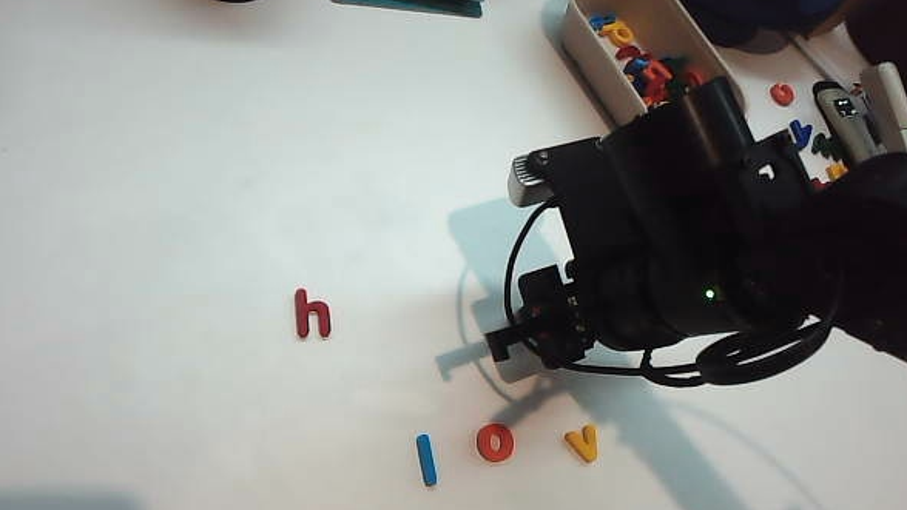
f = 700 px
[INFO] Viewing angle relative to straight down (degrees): 32
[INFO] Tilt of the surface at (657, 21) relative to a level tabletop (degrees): 76
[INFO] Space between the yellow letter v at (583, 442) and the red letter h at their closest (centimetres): 17.4
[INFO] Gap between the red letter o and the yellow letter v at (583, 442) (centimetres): 4.0
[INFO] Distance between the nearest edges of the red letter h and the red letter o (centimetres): 11.6
